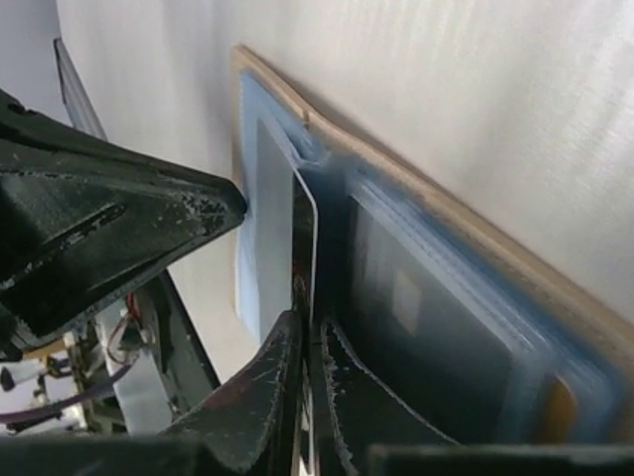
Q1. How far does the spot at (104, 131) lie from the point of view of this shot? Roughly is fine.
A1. 48 cm or so.

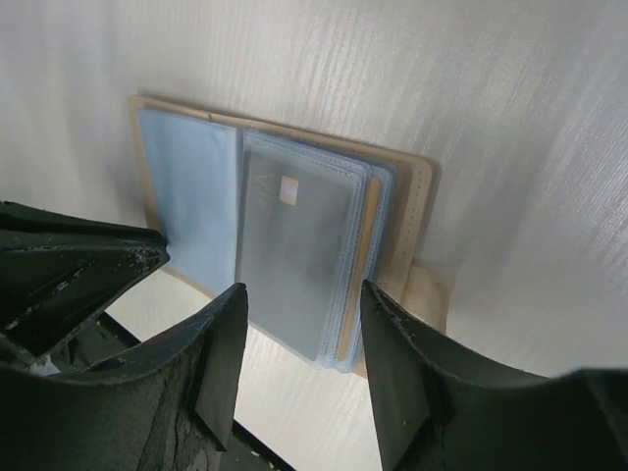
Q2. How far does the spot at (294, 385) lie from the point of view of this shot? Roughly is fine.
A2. 21 cm or so.

